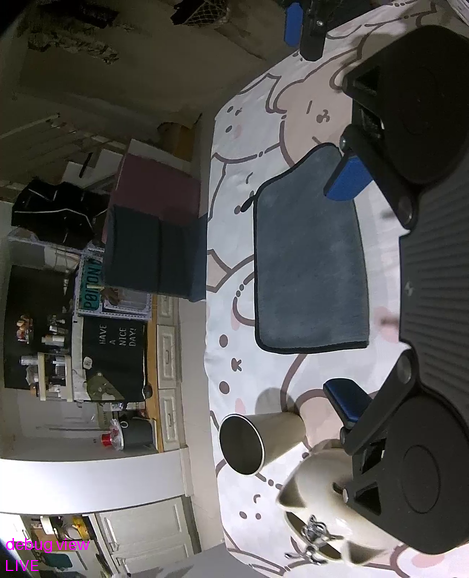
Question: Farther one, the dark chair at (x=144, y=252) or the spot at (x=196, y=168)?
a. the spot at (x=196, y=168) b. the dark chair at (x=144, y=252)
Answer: a

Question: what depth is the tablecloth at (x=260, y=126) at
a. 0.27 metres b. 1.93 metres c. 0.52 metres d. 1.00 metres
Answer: c

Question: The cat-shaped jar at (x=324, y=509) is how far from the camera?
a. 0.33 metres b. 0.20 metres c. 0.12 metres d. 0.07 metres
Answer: b

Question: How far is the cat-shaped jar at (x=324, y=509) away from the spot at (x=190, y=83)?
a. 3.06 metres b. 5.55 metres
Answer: a

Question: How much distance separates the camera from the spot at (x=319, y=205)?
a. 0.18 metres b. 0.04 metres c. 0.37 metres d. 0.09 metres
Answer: c

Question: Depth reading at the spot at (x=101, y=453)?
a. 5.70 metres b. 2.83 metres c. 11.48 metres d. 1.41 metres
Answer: d

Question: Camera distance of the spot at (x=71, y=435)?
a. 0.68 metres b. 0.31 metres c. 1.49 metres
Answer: c

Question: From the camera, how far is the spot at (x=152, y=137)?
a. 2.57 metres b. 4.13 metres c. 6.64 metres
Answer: a

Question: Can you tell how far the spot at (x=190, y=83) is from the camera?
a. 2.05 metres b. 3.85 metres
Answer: a

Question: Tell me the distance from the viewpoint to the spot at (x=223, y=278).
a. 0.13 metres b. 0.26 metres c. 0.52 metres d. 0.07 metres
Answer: c

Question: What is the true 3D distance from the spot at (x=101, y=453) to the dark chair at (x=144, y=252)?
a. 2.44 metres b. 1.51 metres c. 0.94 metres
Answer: b

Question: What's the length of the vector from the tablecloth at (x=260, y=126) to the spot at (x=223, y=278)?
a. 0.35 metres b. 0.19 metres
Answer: a

